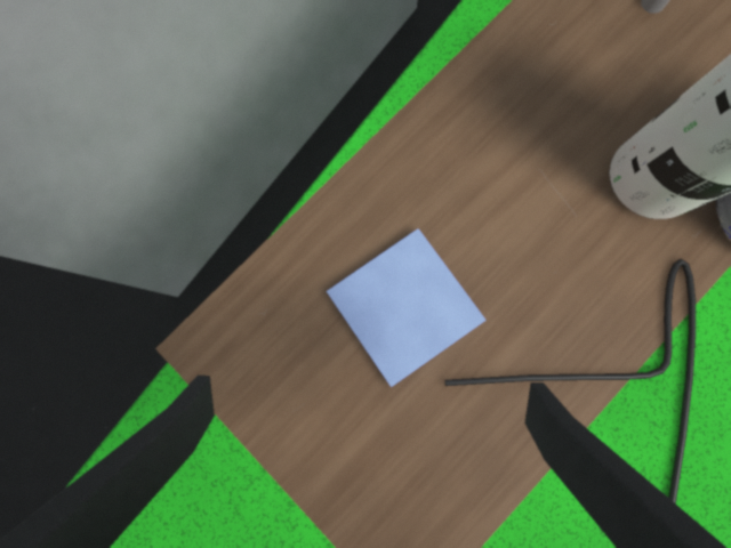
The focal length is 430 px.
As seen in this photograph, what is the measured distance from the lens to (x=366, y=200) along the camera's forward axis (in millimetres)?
267

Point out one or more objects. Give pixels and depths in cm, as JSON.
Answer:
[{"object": "tile", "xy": [406, 307], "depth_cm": 24.8}]

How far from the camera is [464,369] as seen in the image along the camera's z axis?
24.8cm

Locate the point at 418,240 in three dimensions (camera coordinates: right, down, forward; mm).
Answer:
(31, -20, 254)

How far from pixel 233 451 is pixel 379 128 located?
0.21 m

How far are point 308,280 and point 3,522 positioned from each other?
113.0 cm

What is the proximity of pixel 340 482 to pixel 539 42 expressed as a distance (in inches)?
11.70

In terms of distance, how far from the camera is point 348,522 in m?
0.24

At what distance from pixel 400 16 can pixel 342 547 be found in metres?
1.12

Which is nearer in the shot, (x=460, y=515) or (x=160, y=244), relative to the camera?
(x=460, y=515)

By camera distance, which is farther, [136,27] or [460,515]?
[136,27]

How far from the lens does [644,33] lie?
277 millimetres

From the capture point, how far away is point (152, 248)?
790 mm

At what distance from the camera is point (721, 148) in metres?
0.18

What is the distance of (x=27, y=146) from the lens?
0.48 meters

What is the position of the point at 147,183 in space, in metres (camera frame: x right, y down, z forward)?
(-0.339, -0.141, 0.672)

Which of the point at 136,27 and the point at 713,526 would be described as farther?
the point at 136,27

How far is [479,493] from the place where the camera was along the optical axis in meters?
0.24
